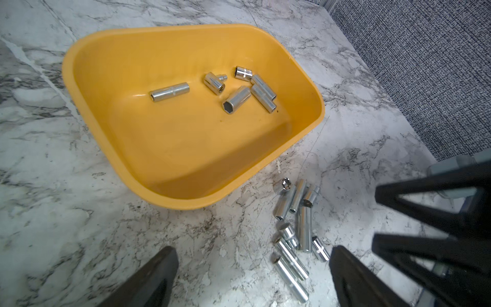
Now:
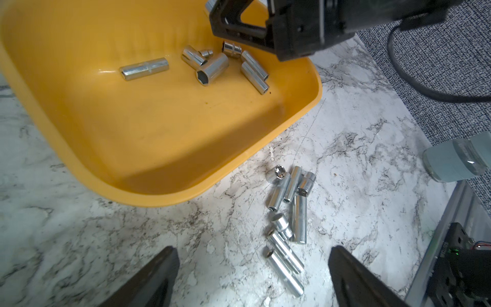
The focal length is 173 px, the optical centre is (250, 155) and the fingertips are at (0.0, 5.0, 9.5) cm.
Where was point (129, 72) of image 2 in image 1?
[156, 95]
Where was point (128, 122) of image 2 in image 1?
[154, 138]
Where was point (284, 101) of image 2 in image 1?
[291, 119]
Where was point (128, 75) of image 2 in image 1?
[156, 98]
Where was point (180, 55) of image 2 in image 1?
[201, 79]
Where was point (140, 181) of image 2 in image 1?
[165, 188]
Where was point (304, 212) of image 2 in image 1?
[309, 223]
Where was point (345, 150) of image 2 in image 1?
[348, 164]
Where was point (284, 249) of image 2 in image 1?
[290, 256]
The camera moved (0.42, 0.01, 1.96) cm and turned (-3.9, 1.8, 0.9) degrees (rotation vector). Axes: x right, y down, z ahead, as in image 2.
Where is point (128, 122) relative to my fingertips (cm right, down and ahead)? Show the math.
In image 1: (154, 138)
Lens distortion: small
Corrected for the turn = (154, 138) rotated by (3.9, -1.8, -0.9) degrees = (146, 127)
Disparity in x = 146 - 128 = 18 px
Pixels from centre = 146 - 250 = -104 px
Depth = (focal length * move right - pixels from centre * move ahead) / disparity = (173 * 0.42 - (-104) * 1.96) / 18 = (72.66 - (-203.84)) / 18 = 276.5 / 18 = 15.4 cm
Right of the camera: about -11.0 cm
Down from the camera: about -2.8 cm
Offset = (right, down, depth) - fingertips = (-11.0, -2.8, 15.4) - (0.0, 5.0, 9.5) = (-11.0, -7.8, 5.9) cm
Between the fingers? no
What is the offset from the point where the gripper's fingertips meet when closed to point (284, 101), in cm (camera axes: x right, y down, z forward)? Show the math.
In image 1: (291, 119)
Lens distortion: small
Corrected for the turn = (291, 119) rotated by (3.9, -1.8, -0.9) degrees = (285, 106)
Disparity in y = 106 - 101 = 5 px, too small to triangulate
Depth: about 24.7 cm
Right of the camera: about 4.9 cm
Down from the camera: about -7.2 cm
Offset = (right, down, depth) - fingertips = (4.9, -7.2, 24.7) - (0.0, 5.0, 9.5) = (4.9, -12.2, 15.2) cm
Between the fingers? no
